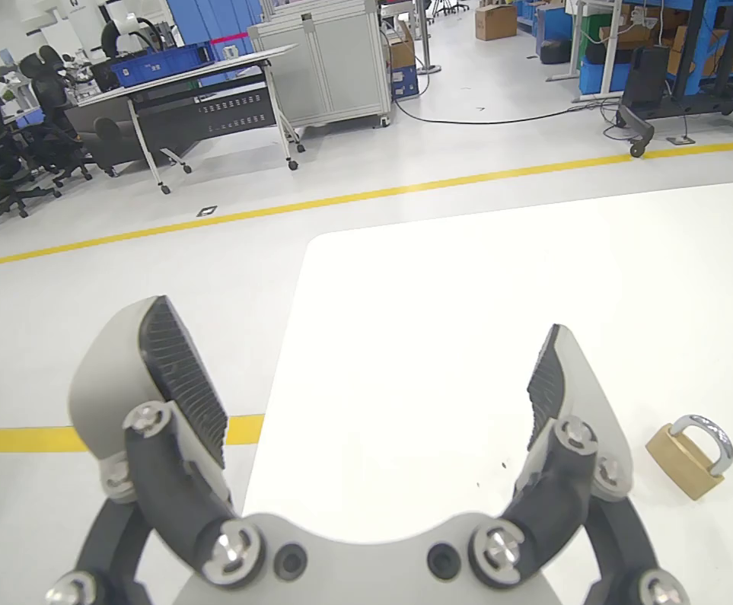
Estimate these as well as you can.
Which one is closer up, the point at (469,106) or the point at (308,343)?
point at (308,343)

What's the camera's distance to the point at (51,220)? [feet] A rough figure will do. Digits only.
9

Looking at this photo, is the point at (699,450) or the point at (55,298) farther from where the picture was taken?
point at (55,298)

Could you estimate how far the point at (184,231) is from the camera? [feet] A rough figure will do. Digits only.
7

